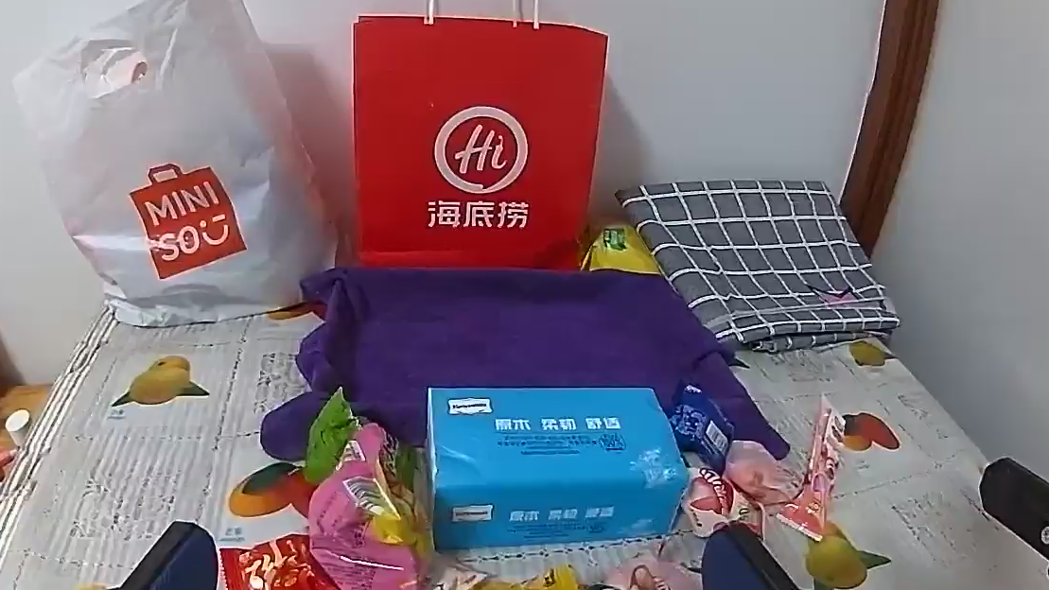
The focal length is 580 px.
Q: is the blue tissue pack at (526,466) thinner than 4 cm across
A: No
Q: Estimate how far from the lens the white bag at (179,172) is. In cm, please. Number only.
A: 43.2
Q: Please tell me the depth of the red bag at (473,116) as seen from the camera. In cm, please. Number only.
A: 48.2
